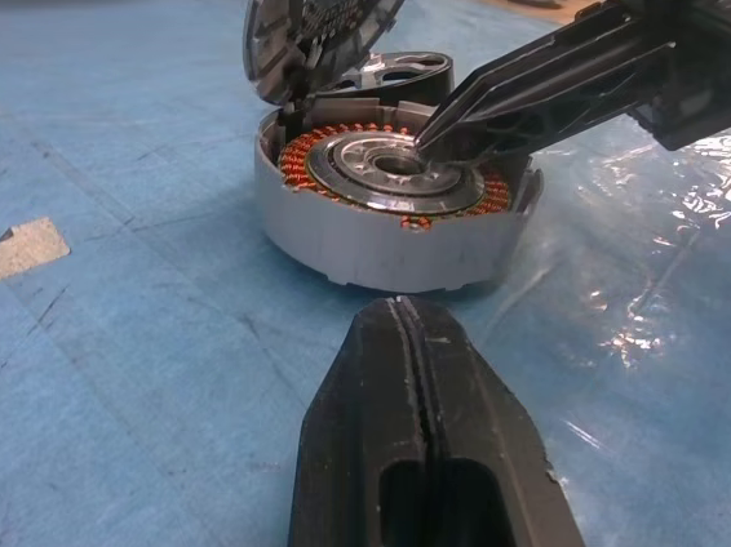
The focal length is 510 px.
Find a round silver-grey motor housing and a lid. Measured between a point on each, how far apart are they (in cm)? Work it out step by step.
Round silver-grey motor housing: pixel (360, 241), depth ≈ 13.8 cm
Lid: pixel (311, 27), depth ≈ 16.7 cm
Gap across the image ≈ 7.5 cm
Depth gap = 16.7 - 13.8 = 2.9 cm
Total distance = sqrt(gap across the image^2 + depth gap^2) = sqrt(7.5^2 + 2.9^2) = 8.0 cm
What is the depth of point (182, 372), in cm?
12.7
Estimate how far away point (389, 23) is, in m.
0.200
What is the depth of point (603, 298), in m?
0.171
